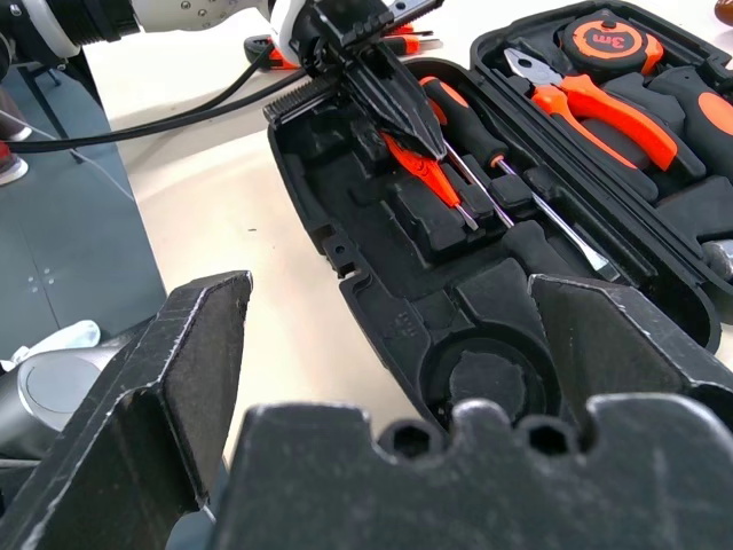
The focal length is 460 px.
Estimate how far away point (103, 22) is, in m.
0.271
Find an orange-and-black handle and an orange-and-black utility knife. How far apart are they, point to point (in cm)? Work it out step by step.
Orange-and-black handle: pixel (607, 48), depth ≈ 30.2 cm
Orange-and-black utility knife: pixel (568, 97), depth ≈ 28.5 cm
Offset in the image plane ≈ 5.1 cm
Depth offset = 30.2 - 28.5 = 1.7 cm
Distance = √(offset in the image plane² + depth offset²) = √(5.1² + 1.7²) = 5.4 cm
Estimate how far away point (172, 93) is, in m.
0.353
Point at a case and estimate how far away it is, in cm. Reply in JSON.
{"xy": [433, 289], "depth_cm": 23.1}
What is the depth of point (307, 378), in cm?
21.9
